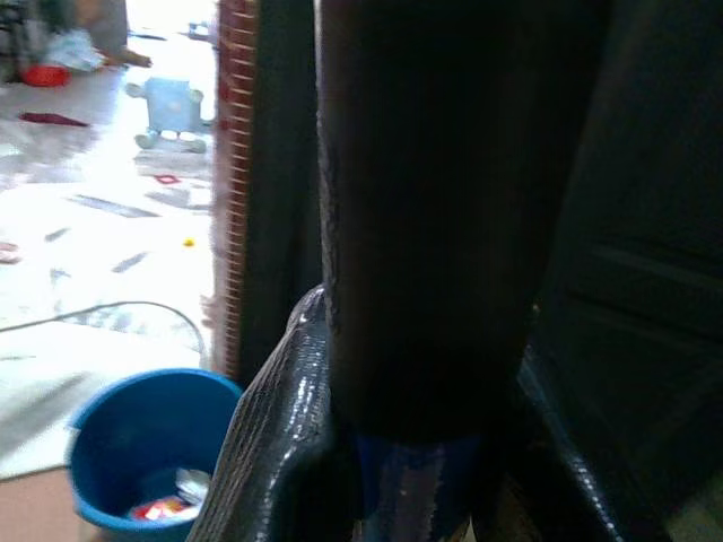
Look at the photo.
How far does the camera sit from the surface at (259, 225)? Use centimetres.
76.4 cm.
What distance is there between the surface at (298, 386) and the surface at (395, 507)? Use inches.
0.9 in.
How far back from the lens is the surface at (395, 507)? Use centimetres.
6.5 cm.
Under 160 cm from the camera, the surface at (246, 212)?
Yes.
